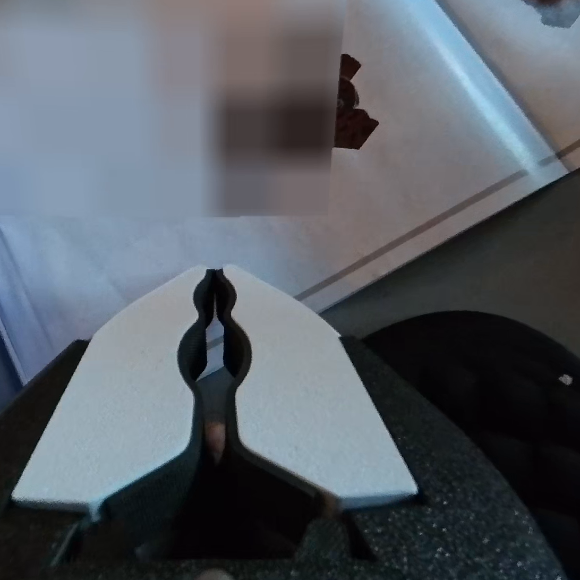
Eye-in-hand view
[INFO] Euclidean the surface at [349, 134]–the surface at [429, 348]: 75 mm
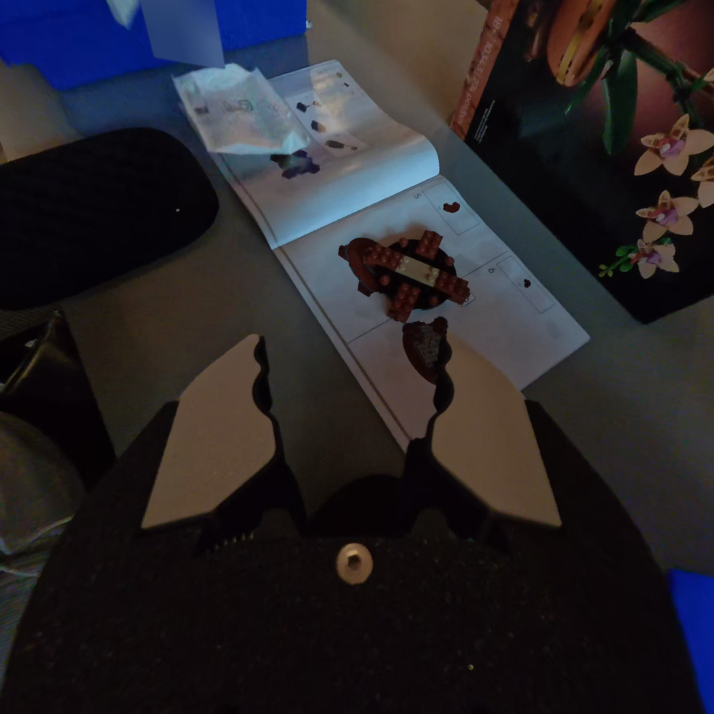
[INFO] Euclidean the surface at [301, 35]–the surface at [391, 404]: 430 mm
